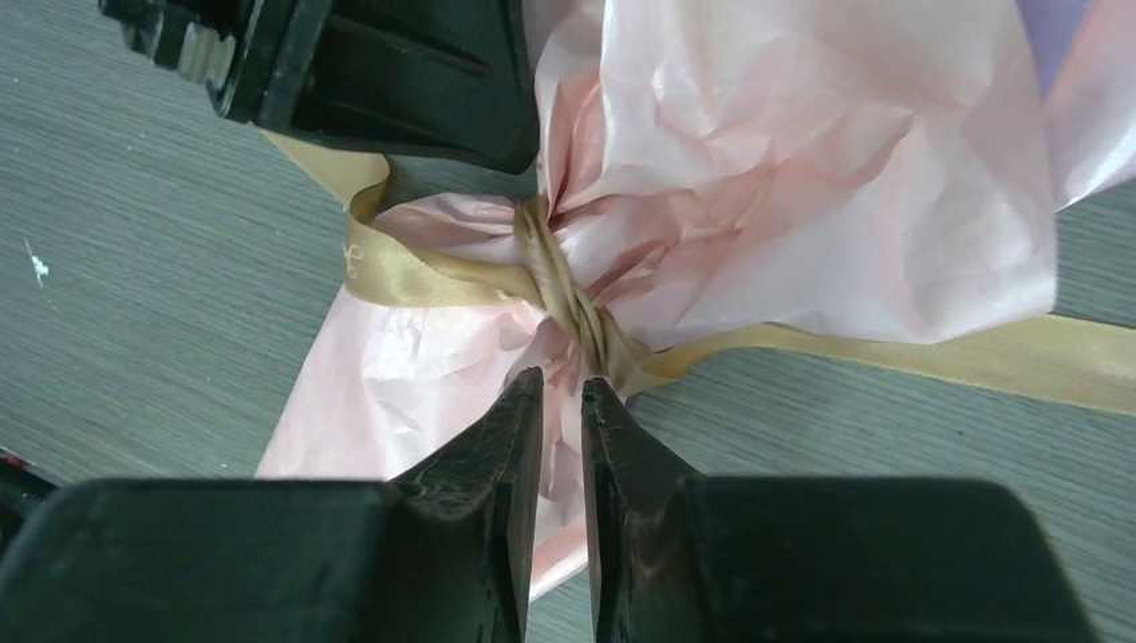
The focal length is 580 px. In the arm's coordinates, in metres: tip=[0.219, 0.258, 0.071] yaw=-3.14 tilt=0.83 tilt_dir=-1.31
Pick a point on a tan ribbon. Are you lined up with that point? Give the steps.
Tan ribbon: at (1050, 358)
Where the gripper would land if it went straight down: (572, 380)
Error right in the picture ~ 0.135 m
Error up in the picture ~ 0.006 m
Picture right, in the arm's axes = (cos(yaw), sin(yaw)) = (cos(-3.14), sin(-3.14)) = (-1.000, -0.002)
Picture up, in the arm's axes = (-sin(yaw), cos(yaw)) = (0.002, -1.000)
Move = error right * picture right + error up * picture up = 0.135 * (-1.000, -0.002) + 0.006 * (0.002, -1.000) = (-0.135, -0.006) m
Goal = tip + move = (0.219, 0.258) + (-0.135, -0.006) = (0.084, 0.252) m
Distance to move = sqrt((-0.135)**2 + (-0.006)**2) = 0.135 m
Lined up (within 0.02 m)? 0.135 >= 0.02, so no
